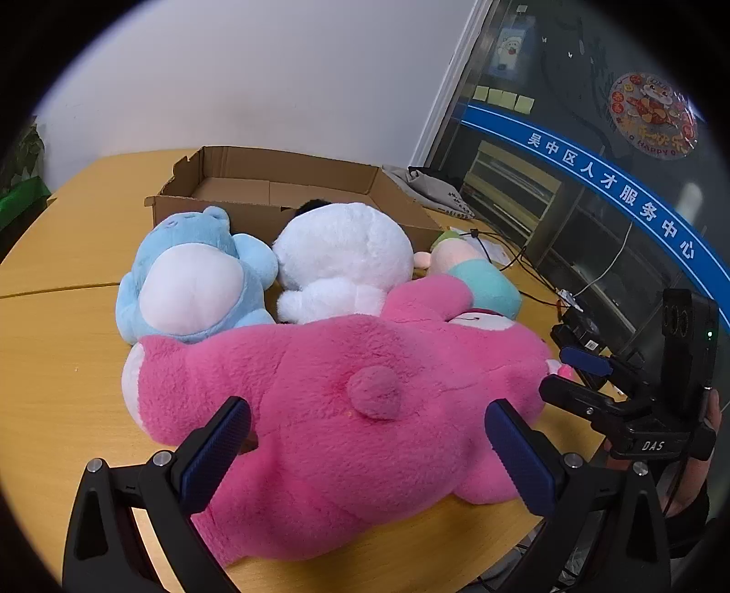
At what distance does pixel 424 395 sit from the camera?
0.16 m

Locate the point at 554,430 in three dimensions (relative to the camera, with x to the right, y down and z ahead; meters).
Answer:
(0.271, 0.165, 0.313)

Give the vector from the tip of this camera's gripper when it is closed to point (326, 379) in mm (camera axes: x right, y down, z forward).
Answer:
(-21, -1, 13)

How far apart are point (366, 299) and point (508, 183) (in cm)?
90.7

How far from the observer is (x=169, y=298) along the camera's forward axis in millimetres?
183

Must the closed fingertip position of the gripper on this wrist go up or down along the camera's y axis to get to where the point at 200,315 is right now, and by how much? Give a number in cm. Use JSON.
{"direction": "up", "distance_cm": 3.5}

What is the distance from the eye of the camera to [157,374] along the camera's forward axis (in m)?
0.13

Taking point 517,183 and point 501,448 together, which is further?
point 517,183

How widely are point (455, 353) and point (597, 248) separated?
0.76 meters

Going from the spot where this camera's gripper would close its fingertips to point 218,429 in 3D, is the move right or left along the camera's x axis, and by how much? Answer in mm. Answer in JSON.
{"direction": "left", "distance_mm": 51}

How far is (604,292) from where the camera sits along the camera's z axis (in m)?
0.60

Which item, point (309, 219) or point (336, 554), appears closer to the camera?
point (336, 554)

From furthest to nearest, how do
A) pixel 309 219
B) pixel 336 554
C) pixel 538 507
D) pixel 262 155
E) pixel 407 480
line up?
pixel 262 155 → pixel 309 219 → pixel 336 554 → pixel 407 480 → pixel 538 507

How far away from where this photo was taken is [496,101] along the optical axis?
0.78m

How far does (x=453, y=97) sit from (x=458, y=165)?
326mm

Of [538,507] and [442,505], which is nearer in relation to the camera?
[538,507]

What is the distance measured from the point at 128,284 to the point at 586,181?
1.05 meters

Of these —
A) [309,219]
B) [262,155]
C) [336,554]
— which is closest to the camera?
[336,554]

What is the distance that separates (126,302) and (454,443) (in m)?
0.31

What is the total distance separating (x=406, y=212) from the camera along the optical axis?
0.55 metres

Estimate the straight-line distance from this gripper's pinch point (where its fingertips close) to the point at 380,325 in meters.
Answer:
0.05

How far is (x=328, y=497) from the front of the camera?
0.12m

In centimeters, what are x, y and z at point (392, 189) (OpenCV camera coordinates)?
(6.0, -28.9, 59.6)

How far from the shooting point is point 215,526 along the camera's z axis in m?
0.10

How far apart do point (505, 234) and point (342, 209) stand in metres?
0.82

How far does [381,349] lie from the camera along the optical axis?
0.520ft

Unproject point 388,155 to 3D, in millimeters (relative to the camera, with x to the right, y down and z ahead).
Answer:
(93, -678, 1048)
